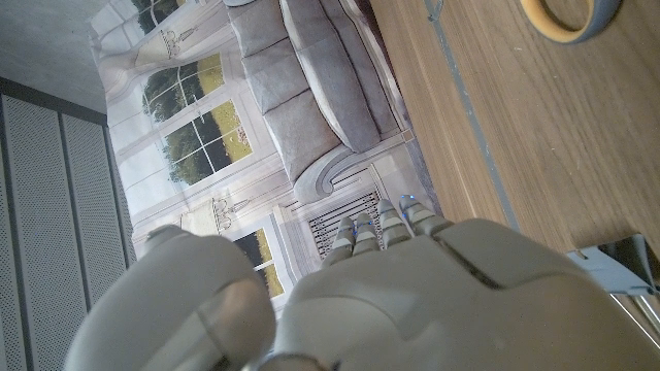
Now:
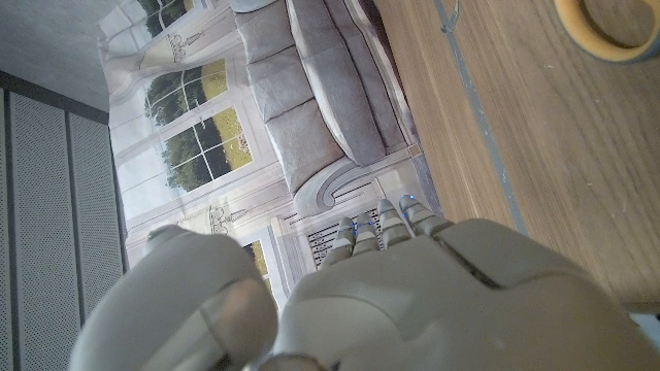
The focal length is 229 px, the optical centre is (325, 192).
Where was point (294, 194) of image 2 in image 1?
[294, 182]
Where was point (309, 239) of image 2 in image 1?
[311, 224]
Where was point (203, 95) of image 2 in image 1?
[201, 90]
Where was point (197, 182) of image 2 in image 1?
[199, 176]
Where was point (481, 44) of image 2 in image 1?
[463, 31]
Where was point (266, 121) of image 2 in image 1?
[264, 113]
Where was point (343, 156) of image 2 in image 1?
[340, 143]
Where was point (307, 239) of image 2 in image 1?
[309, 225]
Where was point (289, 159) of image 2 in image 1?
[287, 149]
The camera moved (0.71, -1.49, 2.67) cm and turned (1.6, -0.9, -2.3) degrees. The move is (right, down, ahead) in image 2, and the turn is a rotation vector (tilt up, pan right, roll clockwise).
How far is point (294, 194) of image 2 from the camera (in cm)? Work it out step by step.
Match in image 1: (294, 182)
Lens distortion: small
Corrected for the turn = (294, 182) rotated by (-1.6, 0.9, 2.3) degrees = (298, 187)
Parallax in y = 187 - 194 = -7 px, too small to triangulate
Depth by eye: about 61.3 cm
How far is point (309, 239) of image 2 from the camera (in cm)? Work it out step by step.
Match in image 1: (311, 224)
Lens distortion: small
Corrected for the turn = (311, 224) rotated by (-1.6, 0.9, 2.3) degrees = (313, 230)
Parallax in y = 230 - 239 = -9 px, too small to triangulate
Depth by eye: about 58.3 cm
